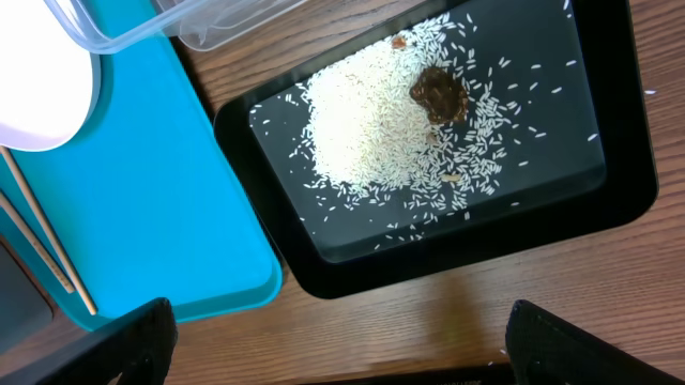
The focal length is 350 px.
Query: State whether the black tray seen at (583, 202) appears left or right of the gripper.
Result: Looks like right.
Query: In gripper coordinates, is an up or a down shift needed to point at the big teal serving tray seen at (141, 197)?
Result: Move down.
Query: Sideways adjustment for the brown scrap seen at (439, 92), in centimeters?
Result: Probably 6.7 centimeters right.
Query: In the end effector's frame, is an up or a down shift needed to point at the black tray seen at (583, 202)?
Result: Go down.
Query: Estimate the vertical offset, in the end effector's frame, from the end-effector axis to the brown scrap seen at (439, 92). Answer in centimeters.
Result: Move the gripper 3.4 centimeters up.
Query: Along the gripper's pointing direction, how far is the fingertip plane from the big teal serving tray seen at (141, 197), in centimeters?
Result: About 24.0 centimeters.
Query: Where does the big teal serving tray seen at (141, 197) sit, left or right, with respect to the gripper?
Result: From what I can see, left.
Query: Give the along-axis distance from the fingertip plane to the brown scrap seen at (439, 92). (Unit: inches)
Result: Approximately 6.8 inches.
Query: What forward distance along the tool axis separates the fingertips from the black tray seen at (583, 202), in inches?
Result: 6.7 inches or so.
